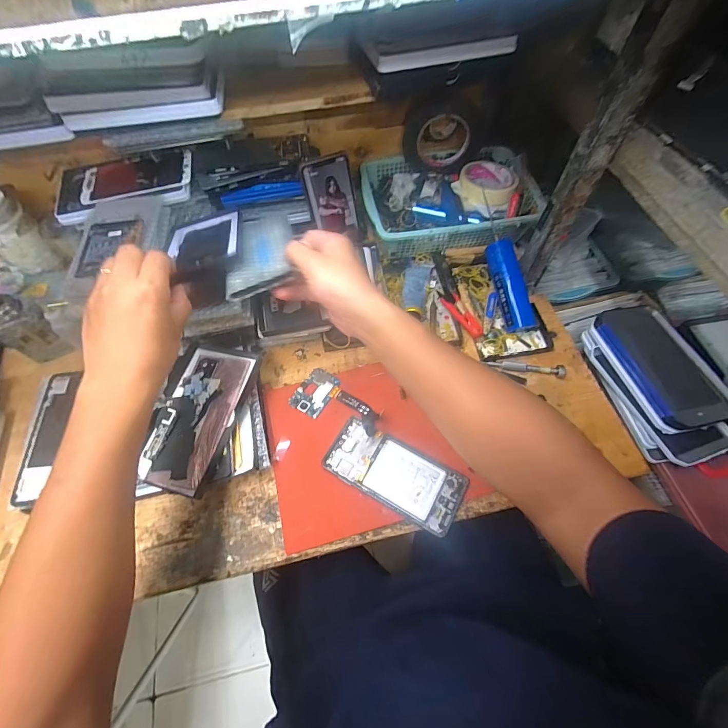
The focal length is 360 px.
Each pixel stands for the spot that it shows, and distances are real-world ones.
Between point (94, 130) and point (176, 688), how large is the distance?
115.1 cm

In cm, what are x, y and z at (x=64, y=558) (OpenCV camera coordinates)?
(-21.2, 13.8, 25.6)

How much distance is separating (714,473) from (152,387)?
633 mm

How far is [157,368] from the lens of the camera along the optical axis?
1.067 ft

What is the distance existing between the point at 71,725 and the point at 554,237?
2.080ft

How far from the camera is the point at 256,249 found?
0.430 m

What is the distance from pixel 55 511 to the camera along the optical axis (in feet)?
0.861

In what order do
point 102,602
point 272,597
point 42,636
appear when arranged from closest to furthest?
point 42,636, point 102,602, point 272,597

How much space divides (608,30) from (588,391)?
1.329ft

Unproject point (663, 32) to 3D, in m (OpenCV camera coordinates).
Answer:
(0.240, -0.265, 0.289)

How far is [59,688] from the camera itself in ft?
0.753

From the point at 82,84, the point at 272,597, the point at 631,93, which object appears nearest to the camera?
the point at 631,93

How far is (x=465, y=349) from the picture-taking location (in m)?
0.518

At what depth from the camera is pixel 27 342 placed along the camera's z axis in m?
0.509

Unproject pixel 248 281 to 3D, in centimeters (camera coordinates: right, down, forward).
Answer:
(-12.3, -8.8, 38.6)

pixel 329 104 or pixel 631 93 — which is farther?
pixel 329 104

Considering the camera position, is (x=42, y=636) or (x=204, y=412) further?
(x=204, y=412)

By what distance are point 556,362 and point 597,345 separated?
6.1cm

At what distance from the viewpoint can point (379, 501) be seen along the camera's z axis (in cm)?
41.1

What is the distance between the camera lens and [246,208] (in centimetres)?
55.5

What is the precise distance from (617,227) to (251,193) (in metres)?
0.652

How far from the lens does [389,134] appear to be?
22.92 inches

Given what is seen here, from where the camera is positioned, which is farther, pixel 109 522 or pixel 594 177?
pixel 594 177
